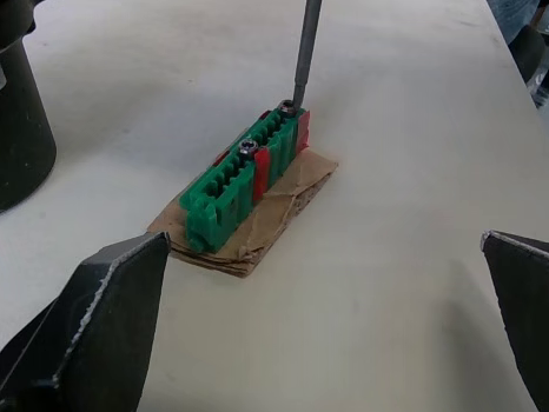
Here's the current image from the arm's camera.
### How far into the scene is the spot at column 471, row 66, counting from the camera? Roughly is fine. Reply in plain English.
The z-distance from the camera to the spot at column 471, row 66 is 191 mm.

### How far into the scene is the spot at column 288, row 175, counting from the camera? Roughly is fine. Reply in plain English.
The z-distance from the camera to the spot at column 288, row 175 is 128 mm.

### How far into the scene is the spot at column 456, row 2, counting from the camera? Roughly is fine. Reply in plain English.
The z-distance from the camera to the spot at column 456, row 2 is 240 mm.

### How far into the scene is the spot at column 341, row 364, counting from the camera? Roughly is fine. Reply in plain English.
The z-distance from the camera to the spot at column 341, row 364 is 92 mm.

### How far into the scene is the spot at column 222, row 327, counting from the camera? Roughly is fine. Reply in plain English.
The z-distance from the camera to the spot at column 222, row 327 is 97 mm.

### How far into the scene is the spot at column 429, row 61, counting from the camera? Roughly is fine. Reply in plain English.
The z-distance from the camera to the spot at column 429, row 61 is 190 mm.

